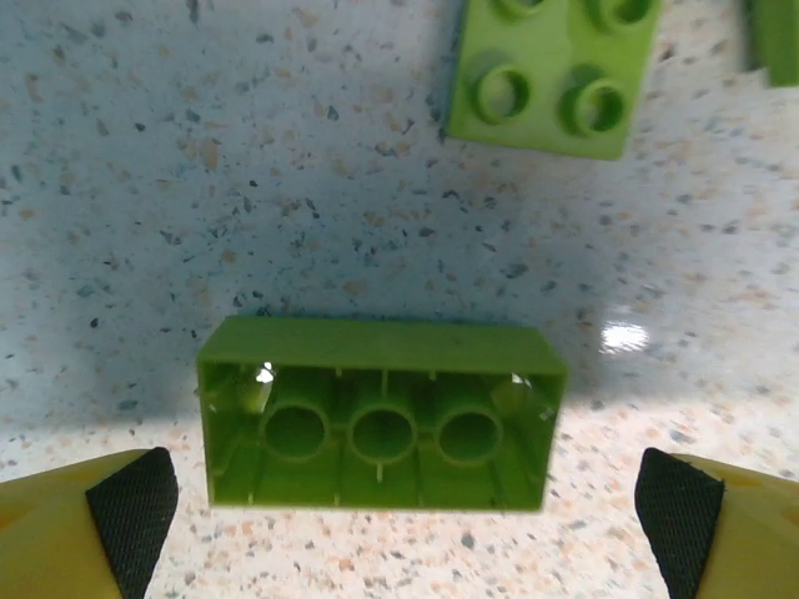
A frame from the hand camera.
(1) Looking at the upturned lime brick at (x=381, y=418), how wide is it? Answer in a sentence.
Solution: The span of the upturned lime brick at (x=381, y=418) from edge to edge is 3.6cm.
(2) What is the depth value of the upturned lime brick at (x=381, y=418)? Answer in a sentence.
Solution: The range from the camera to the upturned lime brick at (x=381, y=418) is 9.5cm.
